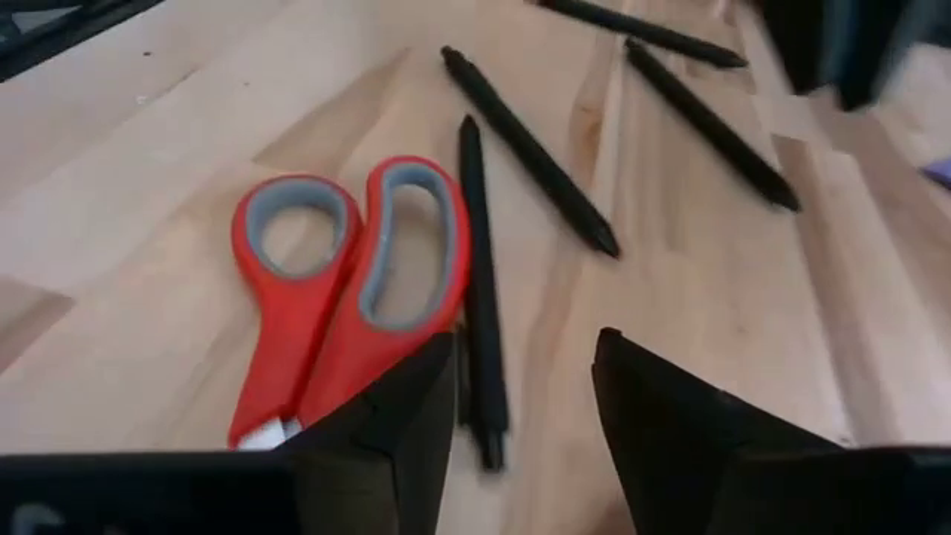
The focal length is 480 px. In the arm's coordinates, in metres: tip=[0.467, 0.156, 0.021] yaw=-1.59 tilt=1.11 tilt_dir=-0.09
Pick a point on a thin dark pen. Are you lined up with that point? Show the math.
Thin dark pen: pixel (479, 268)
Spot straight below the gripper: (510, 400)
Gap right in the picture ~ -0.010 m
Gap up in the picture ~ 0.043 m
Picture right, in the arm's axes = (cos(yaw), sin(yaw)) = (cos(-1.59), sin(-1.59)) = (-0.019, -1.000)
Picture up, in the arm's axes = (-sin(yaw), cos(yaw)) = (1.000, -0.019)
Move = gap right * picture right + gap up * picture up = -0.010 * (-0.019, -1.000) + 0.043 * (1.000, -0.019) = (0.043, 0.009) m
Goal = tip + move = (0.467, 0.156) + (0.043, 0.009) = (0.510, 0.165) m
Distance to move = sqrt(0.043**2 + 0.009**2) = 0.044 m
Lined up (within 0.02 m)? 0.044 >= 0.02, so no
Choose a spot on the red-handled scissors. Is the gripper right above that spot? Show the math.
Red-handled scissors: pixel (349, 283)
Spot straight below the gripper: (510, 400)
Gap right in the picture ~ -0.047 m
Gap up in the picture ~ 0.028 m
Picture right, in the arm's axes = (cos(yaw), sin(yaw)) = (cos(-1.59), sin(-1.59)) = (-0.019, -1.000)
Picture up, in the arm's axes = (-sin(yaw), cos(yaw)) = (1.000, -0.019)
Move = gap right * picture right + gap up * picture up = -0.047 * (-0.019, -1.000) + 0.028 * (1.000, -0.019) = (0.029, 0.046) m
Goal = tip + move = (0.467, 0.156) + (0.029, 0.046) = (0.496, 0.202) m
Distance to move = sqrt(0.029**2 + 0.046**2) = 0.054 m
Lined up (within 0.02 m)? 0.054 >= 0.02, so no
